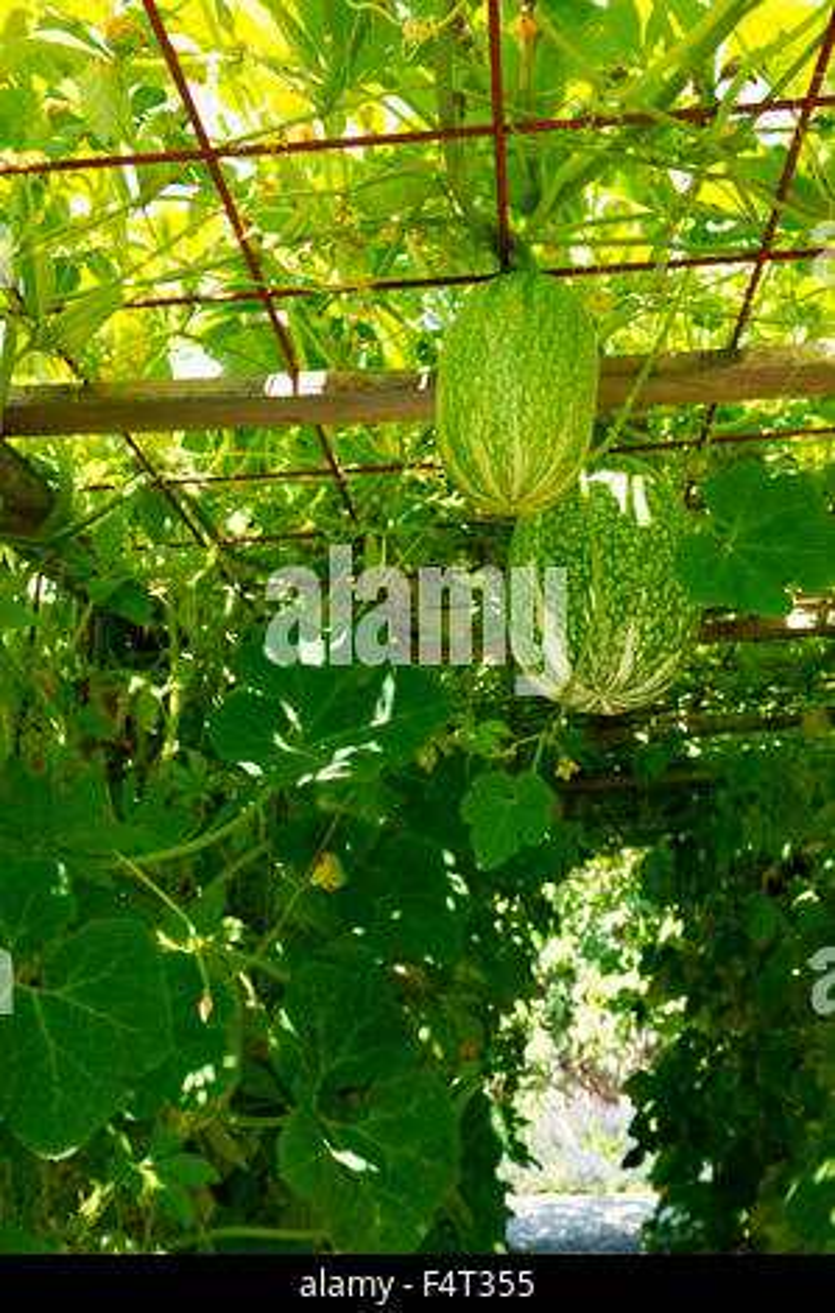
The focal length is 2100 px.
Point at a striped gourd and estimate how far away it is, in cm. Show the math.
Location: (518, 392)
Opposite edges: (506, 512), (529, 272)
Size in pixels = √((529 − 506)² + (512 − 272)²) = 241 px
Actual size ≈ 23.3 cm
Distance from the camera = focal length × actual size / size in pixels = 2100 × 23.3 / 241 = 203.0 cm
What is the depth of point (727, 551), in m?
2.257
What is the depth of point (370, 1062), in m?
2.544
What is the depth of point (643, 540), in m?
2.396
